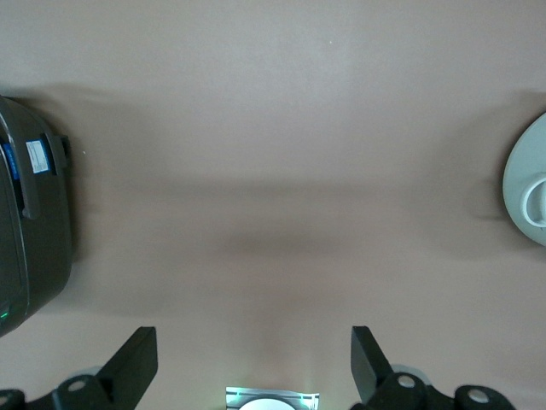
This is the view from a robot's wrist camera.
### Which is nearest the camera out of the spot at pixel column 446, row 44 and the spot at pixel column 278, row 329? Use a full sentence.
Between the spot at pixel column 446, row 44 and the spot at pixel column 278, row 329, the one closer to the camera is the spot at pixel column 446, row 44.

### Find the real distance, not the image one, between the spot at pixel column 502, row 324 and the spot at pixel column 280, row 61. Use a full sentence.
The estimated distance from the spot at pixel column 280, row 61 to the spot at pixel column 502, row 324 is 0.624 m.

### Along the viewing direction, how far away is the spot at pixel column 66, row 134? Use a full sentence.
The distance between the lens and the spot at pixel column 66, row 134 is 0.553 m.

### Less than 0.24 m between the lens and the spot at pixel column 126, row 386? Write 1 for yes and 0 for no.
1

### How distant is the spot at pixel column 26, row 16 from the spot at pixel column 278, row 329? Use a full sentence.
The spot at pixel column 26, row 16 lies at a distance from the spot at pixel column 278, row 329 of about 0.670 m.

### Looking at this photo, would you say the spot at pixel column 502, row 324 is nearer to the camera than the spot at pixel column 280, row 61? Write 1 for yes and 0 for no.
0

